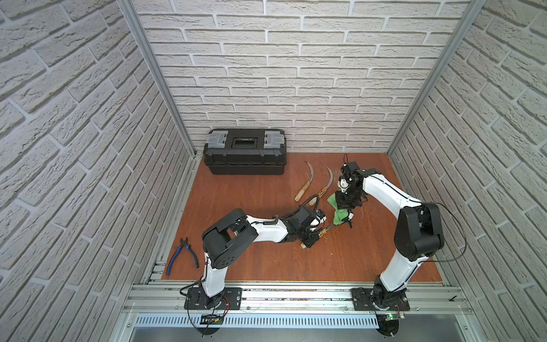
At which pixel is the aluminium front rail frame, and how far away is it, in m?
(269, 311), 0.741 m
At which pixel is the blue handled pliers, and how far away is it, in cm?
(183, 244), 87.2 cm
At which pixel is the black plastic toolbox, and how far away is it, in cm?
(226, 151), 99.7 cm
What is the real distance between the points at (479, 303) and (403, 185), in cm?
57.6
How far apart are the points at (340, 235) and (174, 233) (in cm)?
74.8
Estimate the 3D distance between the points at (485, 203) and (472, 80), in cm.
42.8
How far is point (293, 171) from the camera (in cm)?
114.4
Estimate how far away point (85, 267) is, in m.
0.584
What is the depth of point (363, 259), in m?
0.854
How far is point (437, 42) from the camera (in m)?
0.812
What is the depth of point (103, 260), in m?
0.646
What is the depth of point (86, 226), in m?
0.584
